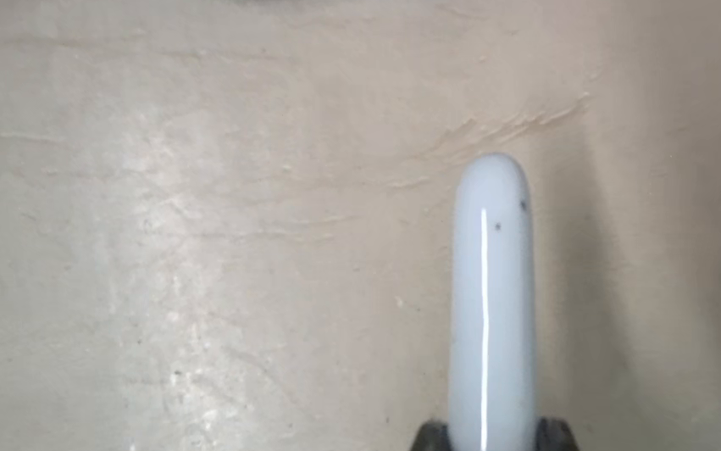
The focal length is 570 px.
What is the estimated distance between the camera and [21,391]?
0.162m

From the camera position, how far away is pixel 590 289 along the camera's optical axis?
0.470 feet

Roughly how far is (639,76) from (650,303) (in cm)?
5.8

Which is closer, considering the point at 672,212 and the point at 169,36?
the point at 672,212

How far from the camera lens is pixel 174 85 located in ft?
0.529

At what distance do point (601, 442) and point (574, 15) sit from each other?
0.346 ft

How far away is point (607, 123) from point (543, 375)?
0.064 m

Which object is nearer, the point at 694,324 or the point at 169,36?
the point at 694,324

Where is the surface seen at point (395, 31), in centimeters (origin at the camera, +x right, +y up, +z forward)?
(1.0, 5.0, 15.4)

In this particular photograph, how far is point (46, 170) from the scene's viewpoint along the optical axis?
165 mm

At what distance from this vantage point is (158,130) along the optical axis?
16.1cm

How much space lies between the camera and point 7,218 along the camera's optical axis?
165mm

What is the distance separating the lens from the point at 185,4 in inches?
6.38

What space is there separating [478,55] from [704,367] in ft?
0.319

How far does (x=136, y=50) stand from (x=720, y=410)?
0.574ft

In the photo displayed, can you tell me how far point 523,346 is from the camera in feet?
0.286

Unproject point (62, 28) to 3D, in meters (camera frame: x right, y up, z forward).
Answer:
(-0.076, 0.050, 0.166)

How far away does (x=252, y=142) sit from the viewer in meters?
0.157

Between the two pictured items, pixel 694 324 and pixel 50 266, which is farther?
pixel 50 266

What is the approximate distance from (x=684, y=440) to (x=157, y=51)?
0.165 meters

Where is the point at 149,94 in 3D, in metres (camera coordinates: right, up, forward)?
(-0.052, 0.033, 0.162)
